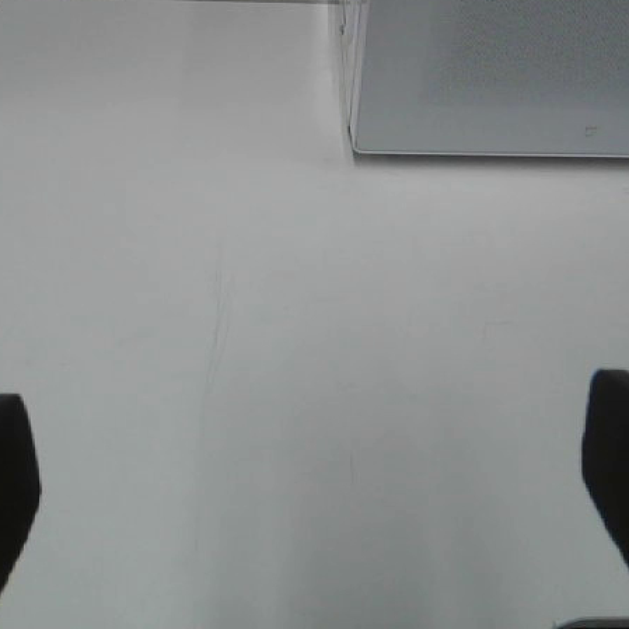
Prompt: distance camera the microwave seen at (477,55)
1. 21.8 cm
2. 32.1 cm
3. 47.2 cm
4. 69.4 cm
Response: 3

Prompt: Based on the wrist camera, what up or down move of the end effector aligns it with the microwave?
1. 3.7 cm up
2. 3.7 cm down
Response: 1

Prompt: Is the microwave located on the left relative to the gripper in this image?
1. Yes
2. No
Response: 2

